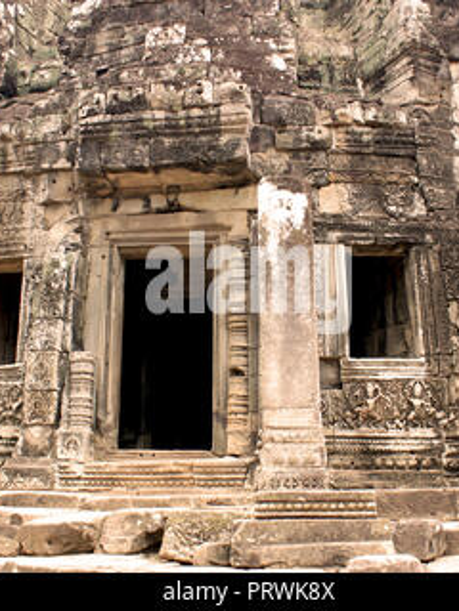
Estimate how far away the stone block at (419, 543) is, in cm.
418.4
